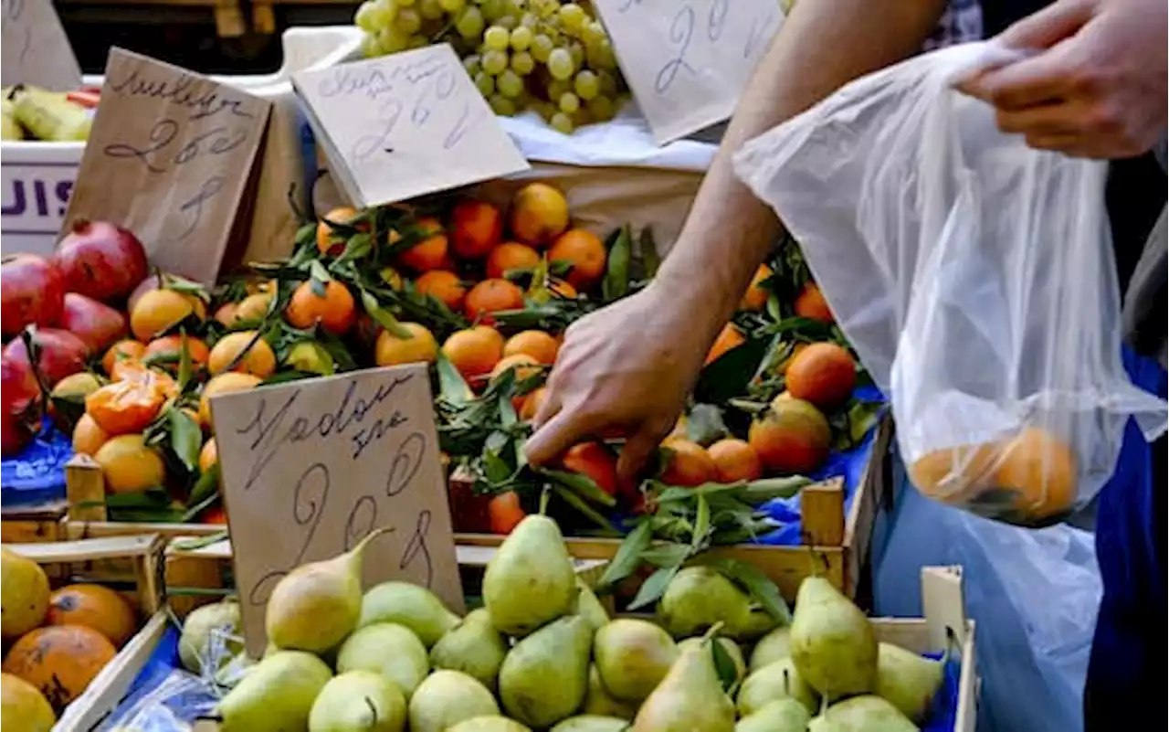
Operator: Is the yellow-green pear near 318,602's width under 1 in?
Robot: No
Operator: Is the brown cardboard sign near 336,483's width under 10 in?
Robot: Yes
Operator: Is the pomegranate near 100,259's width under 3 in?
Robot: No
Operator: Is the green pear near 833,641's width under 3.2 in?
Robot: Yes
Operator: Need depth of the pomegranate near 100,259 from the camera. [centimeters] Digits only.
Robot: 248.9
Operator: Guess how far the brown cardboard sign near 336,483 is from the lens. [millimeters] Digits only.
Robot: 1919
